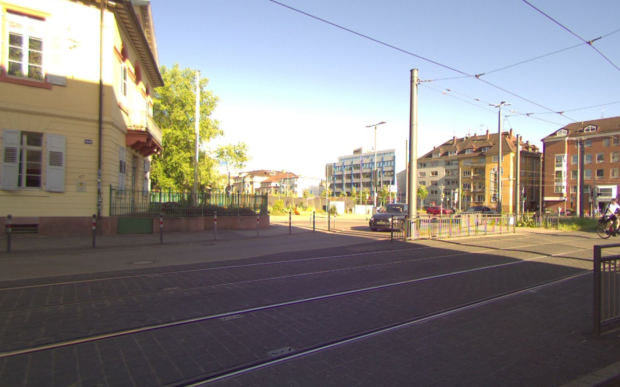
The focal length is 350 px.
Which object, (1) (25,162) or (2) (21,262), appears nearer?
(2) (21,262)

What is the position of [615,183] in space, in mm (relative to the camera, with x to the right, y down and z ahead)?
(62410, -1946, 72364)

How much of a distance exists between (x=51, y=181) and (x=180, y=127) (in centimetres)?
4021

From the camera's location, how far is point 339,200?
56.4 metres

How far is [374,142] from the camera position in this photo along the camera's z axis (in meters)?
33.7

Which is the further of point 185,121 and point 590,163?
point 590,163

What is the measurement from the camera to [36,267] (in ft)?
24.1

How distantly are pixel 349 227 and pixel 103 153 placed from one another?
12.2 m

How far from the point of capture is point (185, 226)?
15529mm

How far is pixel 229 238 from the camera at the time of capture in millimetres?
13248

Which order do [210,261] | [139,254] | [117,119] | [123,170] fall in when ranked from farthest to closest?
[123,170]
[117,119]
[139,254]
[210,261]

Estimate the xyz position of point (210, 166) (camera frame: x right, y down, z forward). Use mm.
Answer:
(-16515, -4263, 58353)

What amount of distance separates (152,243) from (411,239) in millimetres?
8874

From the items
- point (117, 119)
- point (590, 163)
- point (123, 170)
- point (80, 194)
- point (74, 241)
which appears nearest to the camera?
point (74, 241)

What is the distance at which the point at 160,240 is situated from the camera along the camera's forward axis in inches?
476

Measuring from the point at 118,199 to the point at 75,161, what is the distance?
2.01 m

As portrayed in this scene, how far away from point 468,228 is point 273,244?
40.0 ft

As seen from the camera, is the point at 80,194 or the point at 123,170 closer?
the point at 80,194

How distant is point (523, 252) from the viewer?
32.8ft

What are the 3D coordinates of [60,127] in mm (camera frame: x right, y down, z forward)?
(-9279, -2349, 13138)

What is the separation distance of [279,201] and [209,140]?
15194 millimetres

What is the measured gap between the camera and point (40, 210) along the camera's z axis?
42.0ft

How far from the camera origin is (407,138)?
1371cm
